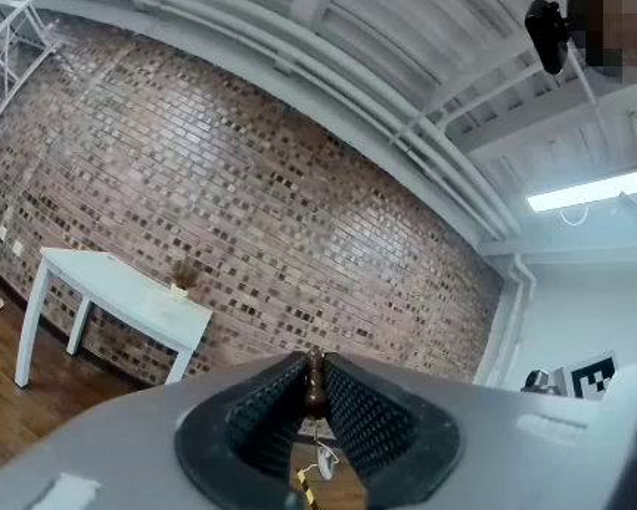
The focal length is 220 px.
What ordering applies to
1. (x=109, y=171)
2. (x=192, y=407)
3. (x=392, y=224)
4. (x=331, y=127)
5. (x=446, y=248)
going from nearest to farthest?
(x=192, y=407)
(x=109, y=171)
(x=331, y=127)
(x=392, y=224)
(x=446, y=248)

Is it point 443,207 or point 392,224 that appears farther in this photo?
point 443,207

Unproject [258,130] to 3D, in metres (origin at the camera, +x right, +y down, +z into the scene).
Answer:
(-0.437, -0.924, 1.479)

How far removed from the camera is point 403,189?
1942 mm

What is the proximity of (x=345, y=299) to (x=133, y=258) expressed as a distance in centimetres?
151.1

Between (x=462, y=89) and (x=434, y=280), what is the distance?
5.384 feet

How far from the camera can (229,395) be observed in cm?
6.3

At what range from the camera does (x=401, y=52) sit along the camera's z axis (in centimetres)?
128.4

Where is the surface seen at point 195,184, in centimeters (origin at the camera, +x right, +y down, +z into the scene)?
(-81.4, -46.5, 131.6)

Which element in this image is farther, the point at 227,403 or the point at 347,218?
the point at 347,218

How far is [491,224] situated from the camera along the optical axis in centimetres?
210.3

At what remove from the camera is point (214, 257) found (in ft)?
4.446

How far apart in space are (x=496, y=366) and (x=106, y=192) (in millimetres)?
3885

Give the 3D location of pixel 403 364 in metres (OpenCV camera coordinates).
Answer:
(0.785, 1.014, 1.878)

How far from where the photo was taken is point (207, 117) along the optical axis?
1342mm

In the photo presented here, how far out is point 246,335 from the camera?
1410mm

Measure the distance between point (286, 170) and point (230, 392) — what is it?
164.0 cm

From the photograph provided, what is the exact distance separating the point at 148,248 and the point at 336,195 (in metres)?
1.385

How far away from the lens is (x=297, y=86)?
1600 mm

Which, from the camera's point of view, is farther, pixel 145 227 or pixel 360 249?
pixel 360 249

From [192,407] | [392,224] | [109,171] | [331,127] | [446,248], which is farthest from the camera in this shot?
[446,248]

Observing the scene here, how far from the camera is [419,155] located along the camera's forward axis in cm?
178.7

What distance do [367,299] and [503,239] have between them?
180.2 centimetres
